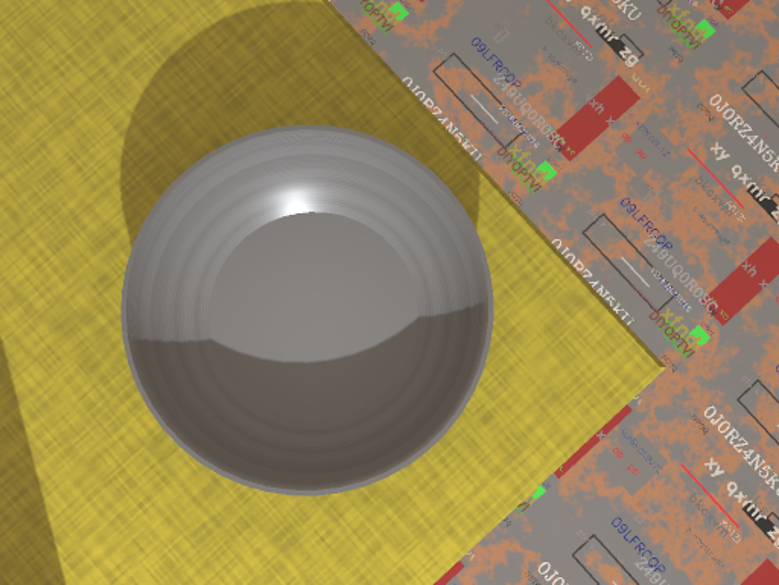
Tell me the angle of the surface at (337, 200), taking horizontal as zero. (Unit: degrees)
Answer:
35
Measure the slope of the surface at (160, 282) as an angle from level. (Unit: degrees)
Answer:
54
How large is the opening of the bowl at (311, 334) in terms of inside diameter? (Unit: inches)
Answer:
4
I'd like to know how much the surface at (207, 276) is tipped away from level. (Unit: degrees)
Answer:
34
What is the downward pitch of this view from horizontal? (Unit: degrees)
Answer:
83
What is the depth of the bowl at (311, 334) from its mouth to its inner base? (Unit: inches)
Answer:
1
